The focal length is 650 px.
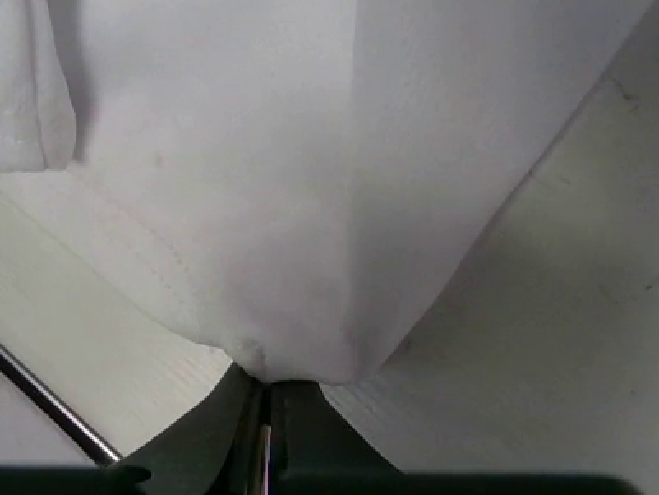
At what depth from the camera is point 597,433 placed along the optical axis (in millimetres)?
115

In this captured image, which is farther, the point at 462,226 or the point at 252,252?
the point at 252,252

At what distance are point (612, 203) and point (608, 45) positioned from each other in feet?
0.073

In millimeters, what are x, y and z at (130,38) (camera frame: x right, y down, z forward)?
(-37, -39, 121)

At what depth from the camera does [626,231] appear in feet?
0.313

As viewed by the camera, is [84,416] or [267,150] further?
[84,416]

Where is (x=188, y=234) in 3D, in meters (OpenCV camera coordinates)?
(-0.031, -0.003, 0.141)

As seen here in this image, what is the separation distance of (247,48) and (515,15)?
45 mm

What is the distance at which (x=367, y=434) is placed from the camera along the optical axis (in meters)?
0.149

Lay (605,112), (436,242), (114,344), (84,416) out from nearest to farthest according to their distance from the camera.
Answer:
(605,112)
(436,242)
(114,344)
(84,416)

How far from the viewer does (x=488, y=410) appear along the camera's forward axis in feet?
0.413

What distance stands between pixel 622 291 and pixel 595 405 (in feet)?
0.080

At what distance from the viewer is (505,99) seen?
95 millimetres

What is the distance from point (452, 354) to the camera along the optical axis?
0.124m

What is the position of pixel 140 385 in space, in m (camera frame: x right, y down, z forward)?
(-0.058, 0.042, 0.192)

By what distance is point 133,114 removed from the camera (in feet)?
0.431

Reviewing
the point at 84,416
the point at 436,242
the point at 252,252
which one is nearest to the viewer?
the point at 436,242

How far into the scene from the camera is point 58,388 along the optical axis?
0.223 metres

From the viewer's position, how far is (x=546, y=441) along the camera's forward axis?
122 mm

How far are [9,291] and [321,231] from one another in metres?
0.133

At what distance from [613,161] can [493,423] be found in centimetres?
5.9

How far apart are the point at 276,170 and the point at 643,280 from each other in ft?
0.212
